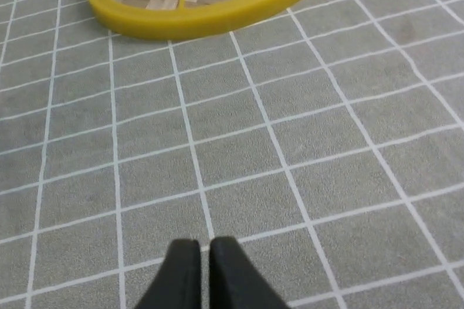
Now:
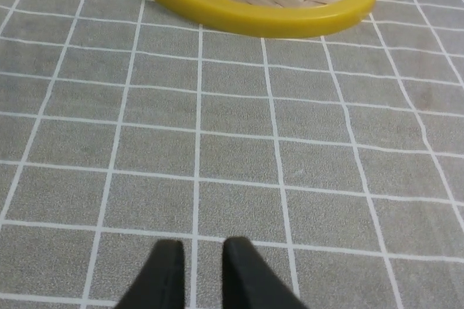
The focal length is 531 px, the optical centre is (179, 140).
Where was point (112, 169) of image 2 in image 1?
[120, 208]
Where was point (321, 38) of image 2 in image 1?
[288, 10]
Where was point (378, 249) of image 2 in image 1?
[397, 197]
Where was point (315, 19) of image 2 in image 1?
out of view
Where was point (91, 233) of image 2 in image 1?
[115, 276]
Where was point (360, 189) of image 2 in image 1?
[364, 144]
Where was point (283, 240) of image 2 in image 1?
[300, 220]
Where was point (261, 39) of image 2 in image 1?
[230, 33]
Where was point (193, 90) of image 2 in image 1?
[177, 105]
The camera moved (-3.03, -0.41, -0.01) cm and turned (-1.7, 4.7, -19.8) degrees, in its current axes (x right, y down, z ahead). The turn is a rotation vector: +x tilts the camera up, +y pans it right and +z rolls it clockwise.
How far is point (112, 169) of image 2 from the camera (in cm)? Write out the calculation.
Same point in image 1: (120, 208)
Lens distortion: small
Corrected for the turn = (120, 208) rotated by (1.7, -4.7, 19.8) degrees = (59, 161)
Disparity in x = 59 − 112 = -53 px
Pixels from centre = 59 − 179 = -120 px
Depth = (focal length × move right − pixels from centre × move ahead) ÷ disparity = (531 × (-3.03) − (-120) × (-0.01)) ÷ (-53) = (-1608.93 − 1.2) ÷ (-53) = -1610.13 ÷ (-53) = 30.4 cm
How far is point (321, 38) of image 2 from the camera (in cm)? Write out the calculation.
Same point in image 1: (288, 10)
Lens distortion: small
Corrected for the turn = (288, 10) rotated by (1.7, -4.7, 19.8) degrees = (284, 33)
Disparity in x = 284 − 321 = -37 px
Pixels from centre = 284 − 179 = 105 px
Depth = (focal length × move right − pixels from centre × move ahead) ÷ disparity = (531 × (-3.03) − 105 × (-0.01)) ÷ (-37) = (-1608.93 − (-1.05)) ÷ (-37) = -1607.88 ÷ (-37) = 43.5 cm
